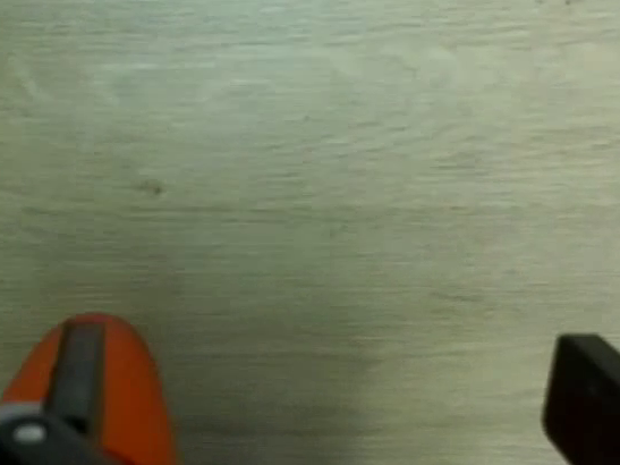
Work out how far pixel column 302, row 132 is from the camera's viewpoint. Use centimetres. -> The depth is 35.4 cm.
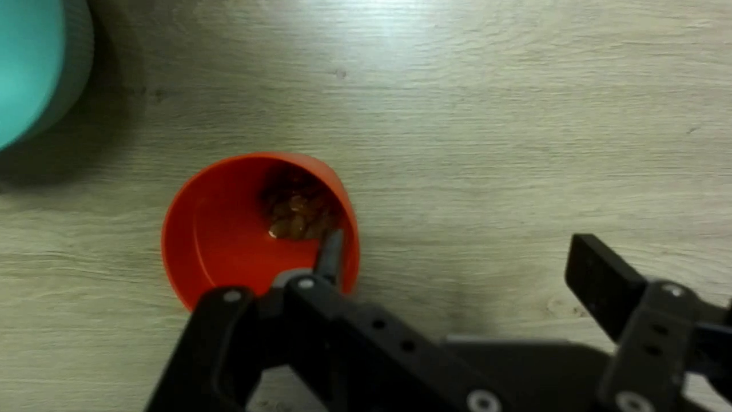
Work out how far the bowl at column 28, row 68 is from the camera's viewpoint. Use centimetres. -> The depth is 27.0 cm.
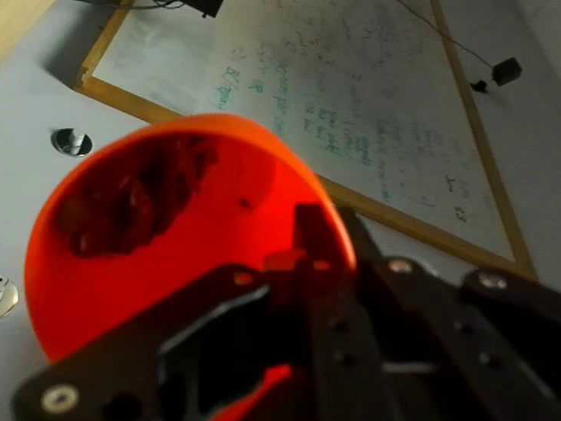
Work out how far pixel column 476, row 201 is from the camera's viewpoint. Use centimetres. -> The depth is 139.2 cm.
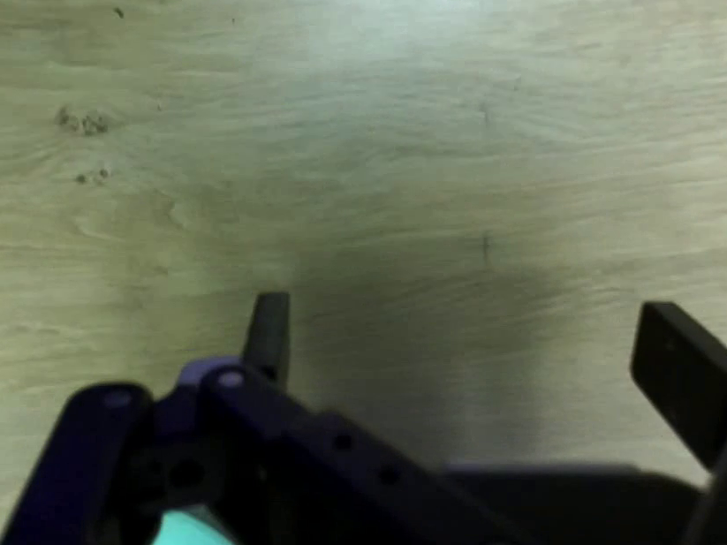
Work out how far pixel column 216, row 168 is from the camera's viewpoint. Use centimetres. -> The depth is 30.8 cm.
